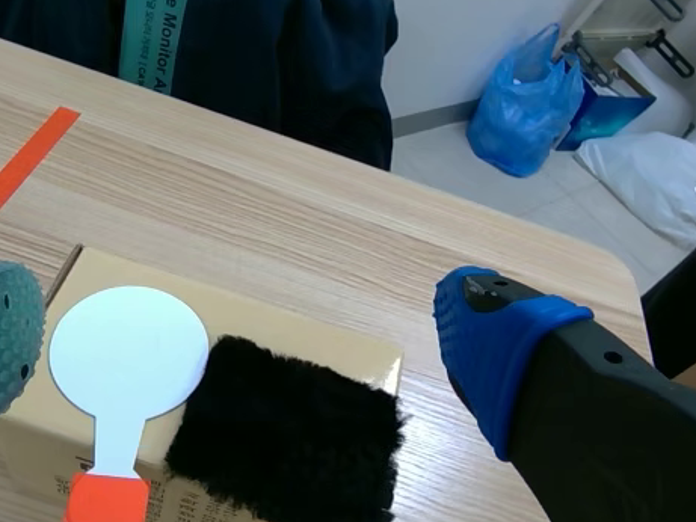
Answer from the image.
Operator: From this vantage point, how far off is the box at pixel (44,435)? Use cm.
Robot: Its depth is about 24.6cm.
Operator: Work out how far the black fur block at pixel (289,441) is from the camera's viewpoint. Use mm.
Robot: Close to 251mm.
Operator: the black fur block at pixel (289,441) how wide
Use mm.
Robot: Something like 95mm.
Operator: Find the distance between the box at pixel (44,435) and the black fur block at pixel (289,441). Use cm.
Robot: Around 10.3cm, point to point.
